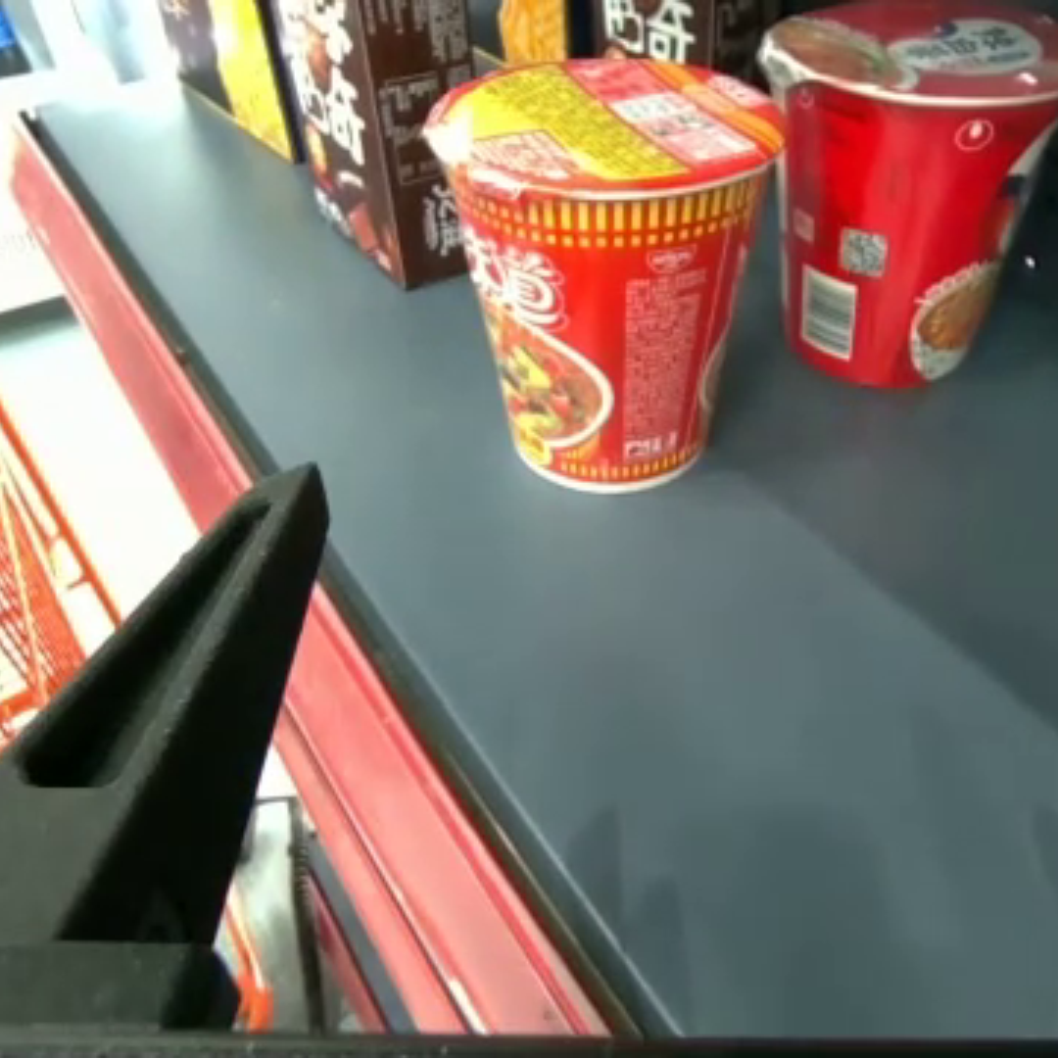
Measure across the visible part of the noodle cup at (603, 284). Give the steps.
Actual size ≈ 13.0 cm
Endpoints: (603, 60), (603, 489)
Size in pixels = 489 − 60 = 429 px
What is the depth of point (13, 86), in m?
1.53
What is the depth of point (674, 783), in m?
0.24
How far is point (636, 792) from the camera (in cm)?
23.7
